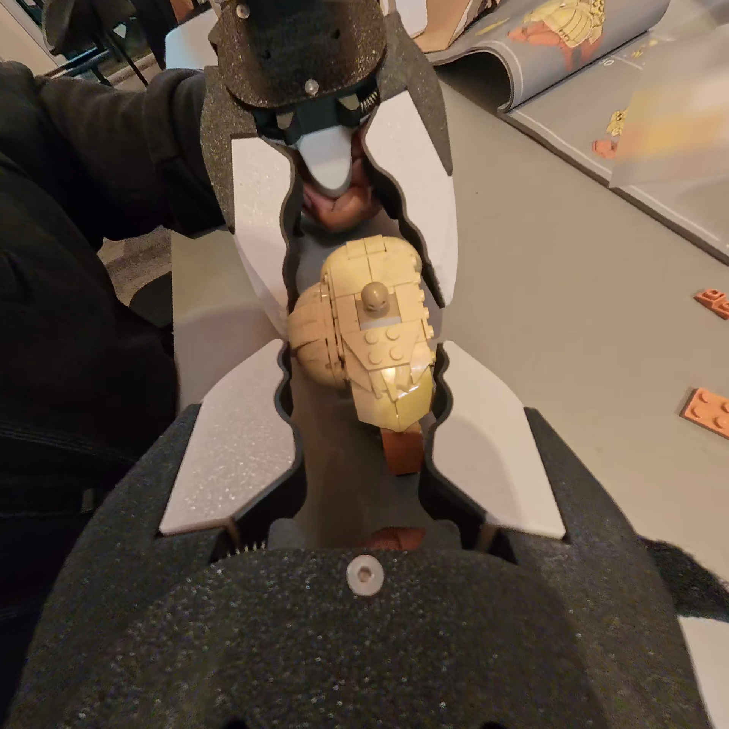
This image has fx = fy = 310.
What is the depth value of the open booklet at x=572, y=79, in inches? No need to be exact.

9 inches

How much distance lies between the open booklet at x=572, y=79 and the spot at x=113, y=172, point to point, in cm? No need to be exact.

36 centimetres

